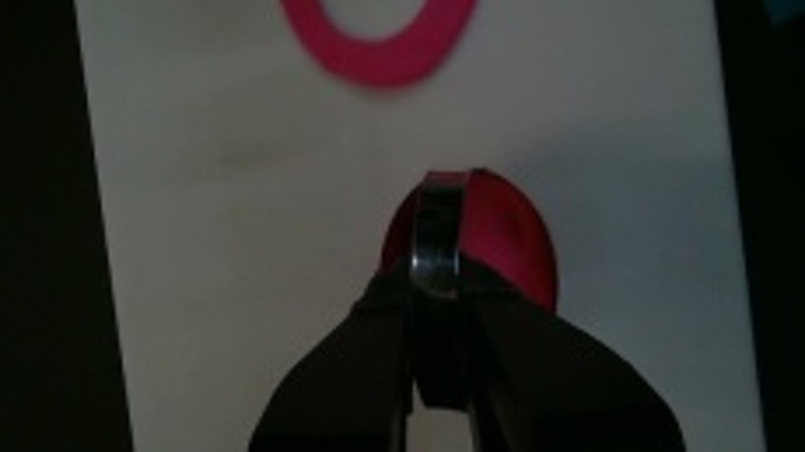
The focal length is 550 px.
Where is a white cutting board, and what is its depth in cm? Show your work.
Location: (250, 190)
Edge pixels: (98, 164), (720, 86)
Size in pixels = √((720 - 98)² + (164 - 86)²) = 627 px
Actual size ≈ 24.8 cm
Distance = focal length × actual size / size in pixels = 550 × 24.8 / 627 = 21.8 cm
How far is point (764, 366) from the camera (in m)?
0.196
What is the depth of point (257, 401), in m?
0.227
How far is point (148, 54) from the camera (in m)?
0.228
